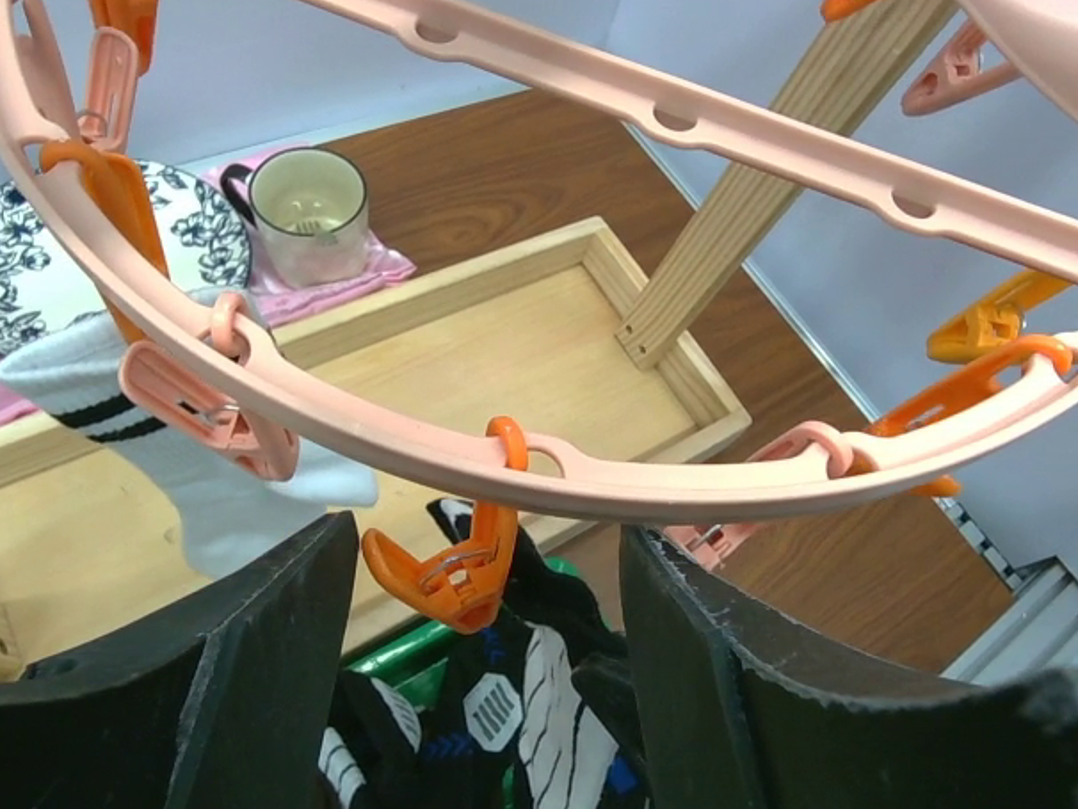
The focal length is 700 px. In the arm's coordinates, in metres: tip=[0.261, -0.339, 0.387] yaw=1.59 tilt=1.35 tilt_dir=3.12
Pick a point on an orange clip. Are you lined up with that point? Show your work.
Orange clip: at (111, 175)
Going straight down, the gripper lands at: (485, 534)
Gap right in the picture ≈ -0.077 m
Gap up in the picture ≈ 0.051 m
Picture right, in the arm's axes = (cos(yaw), sin(yaw)) = (cos(1.59), sin(1.59)) = (-0.019, 1.000)
Picture up, in the arm's axes = (-sin(yaw), cos(yaw)) = (-1.000, -0.019)
Move = gap right × picture right + gap up × picture up = -0.077 × (-0.019, 1.000) + 0.051 × (-1.000, -0.019) = (-0.050, -0.078) m
New position = tip + move = (0.261, -0.339) + (-0.050, -0.078) = (0.211, -0.417) m
Distance to move = √((-0.050)² + (-0.078)²) = 0.093 m
Lined up (within 0.02 m)? 0.093 ≥ 0.02, so no
